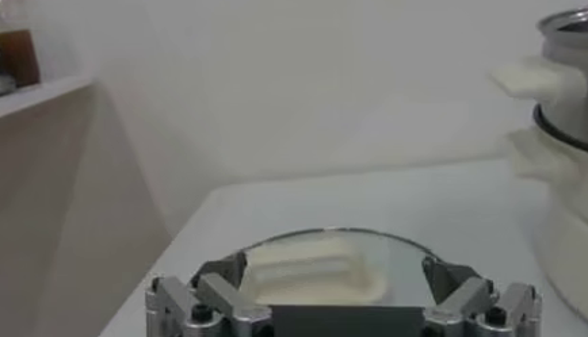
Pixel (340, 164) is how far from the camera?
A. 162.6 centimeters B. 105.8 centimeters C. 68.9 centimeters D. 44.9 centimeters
C.
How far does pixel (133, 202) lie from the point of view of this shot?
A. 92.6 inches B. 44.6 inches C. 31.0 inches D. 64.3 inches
C.
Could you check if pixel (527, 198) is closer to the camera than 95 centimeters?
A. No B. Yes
B.
